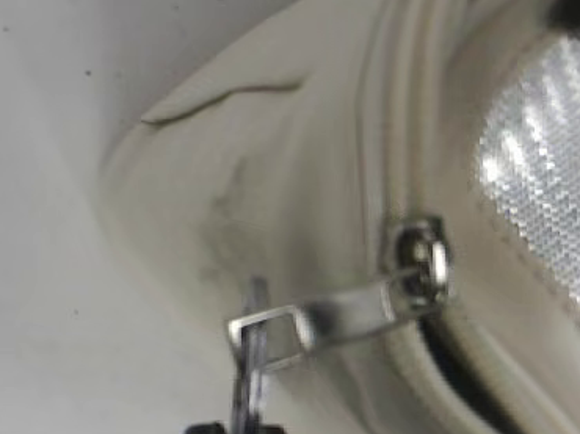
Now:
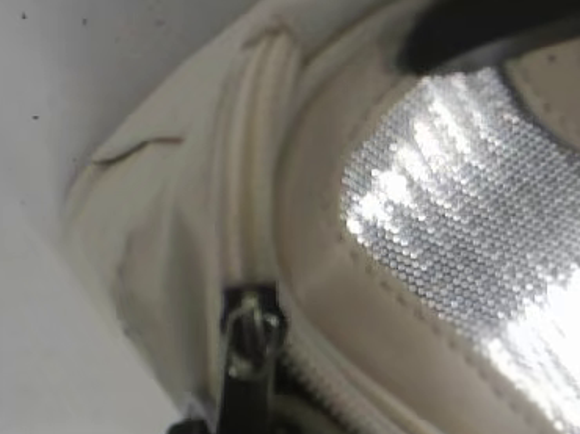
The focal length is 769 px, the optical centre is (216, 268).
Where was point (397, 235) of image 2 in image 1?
[525, 195]
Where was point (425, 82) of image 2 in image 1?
[563, 42]
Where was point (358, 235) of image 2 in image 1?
[485, 186]
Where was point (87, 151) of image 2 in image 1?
[134, 113]
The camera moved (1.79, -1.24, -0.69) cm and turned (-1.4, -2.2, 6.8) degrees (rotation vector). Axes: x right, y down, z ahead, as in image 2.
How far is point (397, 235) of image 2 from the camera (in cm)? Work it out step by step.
Same point in image 1: (525, 195)
Lens distortion: small
With the camera's turn undone = (525, 195) rotated by (1.4, 2.2, -6.8) degrees = (549, 136)
Disparity in x = 549 − 397 = 152 px
Pixels from centre = 549 − 216 = 333 px
Depth = (focal length × move right − pixels from centre × move ahead) ÷ disparity = (769 × 1.79 − 333 × (-0.69)) ÷ 152 = (1376.51 − (-229.77)) ÷ 152 = 1606.28 ÷ 152 = 10.6 cm
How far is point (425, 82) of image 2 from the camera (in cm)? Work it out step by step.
Same point in image 1: (563, 42)
Lens distortion: small
With the camera's turn undone = (563, 42) rotated by (1.4, 2.2, -6.8) degrees = (571, -25)
Disparity in x = 571 − 425 = 146 px
Pixels from centre = 571 − 216 = 355 px
Depth = (focal length × move right − pixels from centre × move ahead) ÷ disparity = (769 × 1.79 − 355 × (-0.69)) ÷ 146 = (1376.51 − (-244.95)) ÷ 146 = 1621.46 ÷ 146 = 11.1 cm
